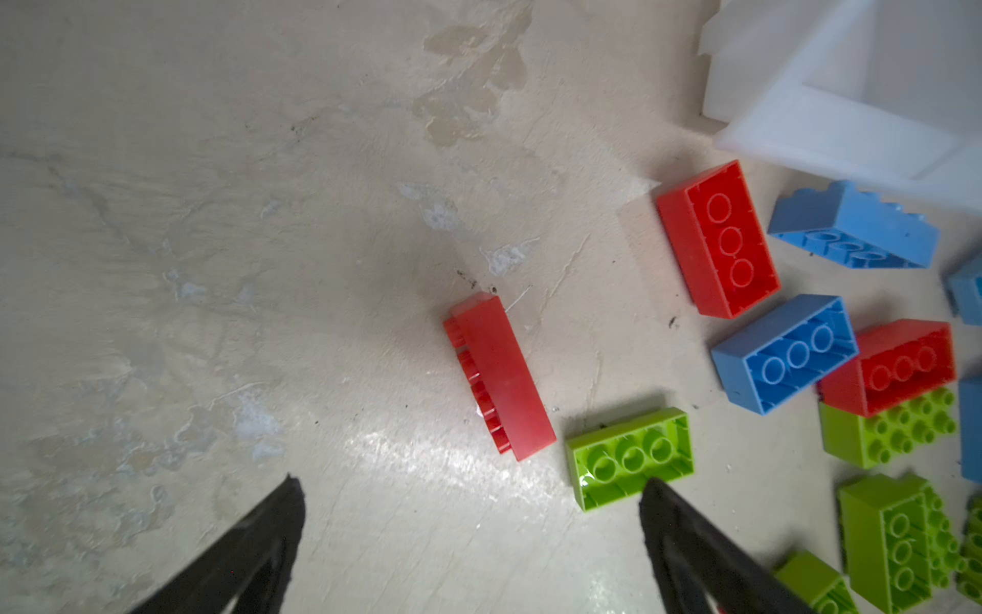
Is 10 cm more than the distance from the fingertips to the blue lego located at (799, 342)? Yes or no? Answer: No
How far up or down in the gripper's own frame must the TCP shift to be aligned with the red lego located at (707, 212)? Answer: Up: 4.9 cm
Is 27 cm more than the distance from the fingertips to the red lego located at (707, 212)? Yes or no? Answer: Yes
